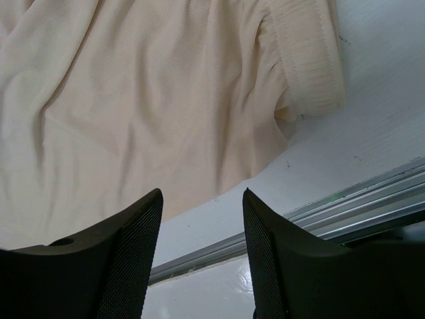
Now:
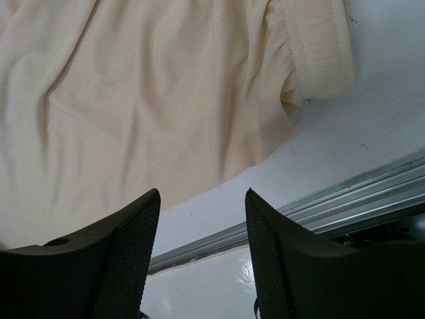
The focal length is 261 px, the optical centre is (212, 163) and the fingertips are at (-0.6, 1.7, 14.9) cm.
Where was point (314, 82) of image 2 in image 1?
[306, 99]
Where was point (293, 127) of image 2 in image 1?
[287, 141]
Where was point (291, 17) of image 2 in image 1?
[283, 38]
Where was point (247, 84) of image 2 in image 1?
[241, 100]
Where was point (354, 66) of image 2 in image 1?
[345, 82]
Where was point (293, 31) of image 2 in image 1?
[285, 51]
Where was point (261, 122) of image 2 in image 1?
[256, 136]
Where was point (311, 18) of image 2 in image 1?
[302, 39]
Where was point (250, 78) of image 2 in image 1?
[244, 94]
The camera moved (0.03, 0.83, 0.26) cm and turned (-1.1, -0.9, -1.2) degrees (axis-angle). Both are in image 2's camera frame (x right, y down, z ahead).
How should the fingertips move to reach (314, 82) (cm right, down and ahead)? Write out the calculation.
Match in image 1: (306, 99)
Lens distortion: small, but the point shifts too little to triangulate reliably
Estimated depth ≈ 16.4 cm
Right of the camera = (x − centre x) × depth / focal length = (314 − 212) × 16.4 / 261 = 6.4 cm
Down from the camera = (y − centre y) × depth / focal length = (82 − 163) × 16.4 / 261 = -5.1 cm
From the fingertips = (right, down, depth) − fingertips = (6.4, -5.1, 16.4) − (-0.6, 1.7, 14.9) = (7.0, -6.8, 1.5) cm
Between the fingers? no
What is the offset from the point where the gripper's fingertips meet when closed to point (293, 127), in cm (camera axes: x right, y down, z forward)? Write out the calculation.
Match in image 1: (287, 141)
Lens distortion: small, but the point shifts too little to triangulate reliably
Estimated depth ≈ 20.1 cm
Right of the camera = (x − centre x) × depth / focal length = (293 − 212) × 20.1 / 261 = 6.2 cm
Down from the camera = (y − centre y) × depth / focal length = (127 − 163) × 20.1 / 261 = -2.8 cm
From the fingertips = (right, down, depth) − fingertips = (6.2, -2.8, 20.1) − (-0.6, 1.7, 14.9) = (6.8, -4.5, 5.2) cm
Between the fingers? no
